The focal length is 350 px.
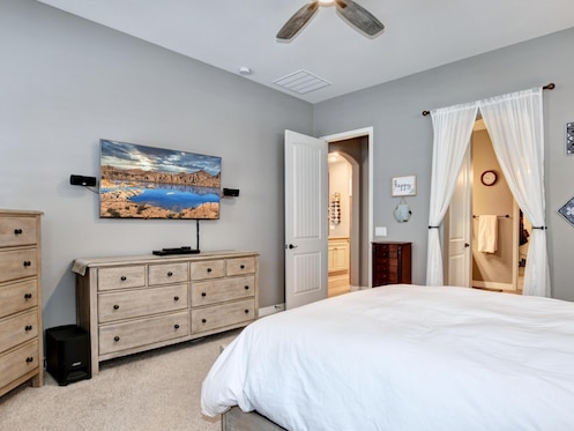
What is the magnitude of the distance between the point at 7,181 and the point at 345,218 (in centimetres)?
575

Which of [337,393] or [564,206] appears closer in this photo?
[337,393]

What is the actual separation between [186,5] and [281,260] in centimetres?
304

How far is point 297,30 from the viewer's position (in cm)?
264

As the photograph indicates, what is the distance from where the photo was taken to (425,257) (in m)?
3.92

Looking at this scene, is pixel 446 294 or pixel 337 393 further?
pixel 446 294

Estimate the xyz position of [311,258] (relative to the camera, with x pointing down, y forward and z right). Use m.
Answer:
(0.59, 4.70, 0.34)

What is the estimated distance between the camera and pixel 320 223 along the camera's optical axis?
15.9 feet

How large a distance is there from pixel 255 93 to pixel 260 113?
26cm

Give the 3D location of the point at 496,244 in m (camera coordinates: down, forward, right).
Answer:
(0.52, 5.96, 3.79)

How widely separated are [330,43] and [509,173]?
2174 mm

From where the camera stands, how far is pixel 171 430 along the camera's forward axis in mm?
2022

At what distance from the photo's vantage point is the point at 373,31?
2585mm

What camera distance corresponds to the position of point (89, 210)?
3.28 metres

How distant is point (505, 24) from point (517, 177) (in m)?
1.38

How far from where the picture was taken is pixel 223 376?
1.58m

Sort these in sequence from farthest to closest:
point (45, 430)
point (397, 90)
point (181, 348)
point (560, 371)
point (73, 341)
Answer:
1. point (397, 90)
2. point (181, 348)
3. point (73, 341)
4. point (45, 430)
5. point (560, 371)

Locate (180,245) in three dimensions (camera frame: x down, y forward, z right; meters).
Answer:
(0.33, 3.83, -1.12)

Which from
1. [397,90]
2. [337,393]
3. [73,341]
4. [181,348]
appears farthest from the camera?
[397,90]

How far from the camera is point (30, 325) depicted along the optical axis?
2.55 metres

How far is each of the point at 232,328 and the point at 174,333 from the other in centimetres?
67

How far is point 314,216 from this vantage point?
476cm
